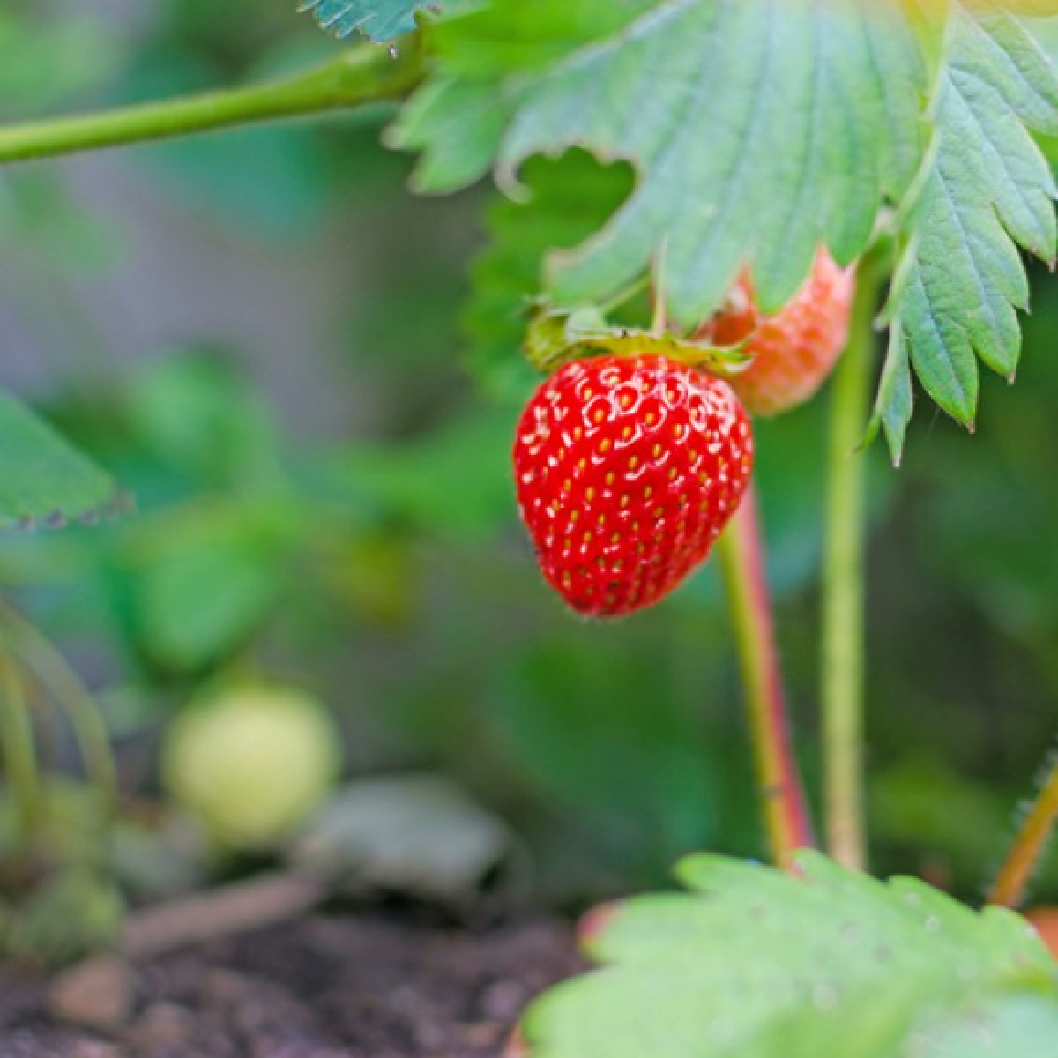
camera depth of the red stem at <764, 688> (centimetres) = 35
nearer the camera, the strawberry calyx at <619, 341> or the green stalk at <847, 586> = strawberry calyx
sensor-to-ripe red strawberry at <628, 476> distance (centimetres) = 29
lens-to-spot at pixel <238, 535> distance (centimetres) = 46
the spot at pixel <780, 522> depth (from camera) (centimetres) = 46
viewer distance to the spot at pixel <678, 424> (centimetres) = 29
the spot at pixel <491, 20> distance from lens (centimetres) = 27
